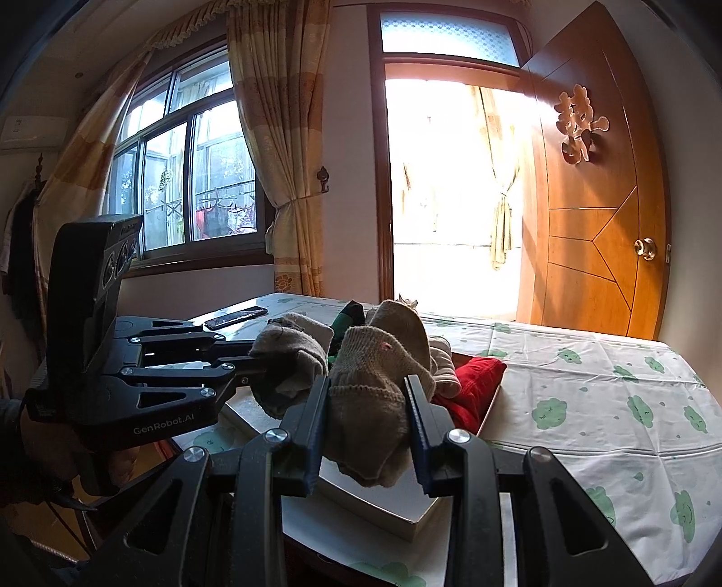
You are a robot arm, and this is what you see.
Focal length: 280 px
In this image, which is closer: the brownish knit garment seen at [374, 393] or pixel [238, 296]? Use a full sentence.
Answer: Between pixel [238, 296] and the brownish knit garment seen at [374, 393], the nearer to the camera turns out to be the brownish knit garment seen at [374, 393].
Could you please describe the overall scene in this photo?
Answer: Two black grippers are handling knit items that look like socks above a shallow box on a covered table. Behind the table are a curtained window and an open wooden door with bright daylight coming through. A red fabric item and other bundled textiles are also in the box.
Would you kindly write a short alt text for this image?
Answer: Black grippers hold sock-like knit items over a box on a table in a sunlit room.
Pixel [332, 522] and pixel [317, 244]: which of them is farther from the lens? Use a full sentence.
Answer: Of pixel [332, 522] and pixel [317, 244], the one with the larger depth is pixel [317, 244].
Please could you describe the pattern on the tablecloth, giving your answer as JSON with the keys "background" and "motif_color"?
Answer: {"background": "white", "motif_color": "green"}
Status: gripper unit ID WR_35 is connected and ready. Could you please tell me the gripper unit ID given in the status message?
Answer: The ID is WR_35.
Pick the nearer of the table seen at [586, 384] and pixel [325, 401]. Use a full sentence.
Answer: Out of the table seen at [586, 384] and pixel [325, 401], closest to the camera is pixel [325, 401].
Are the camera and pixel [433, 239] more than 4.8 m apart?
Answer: No
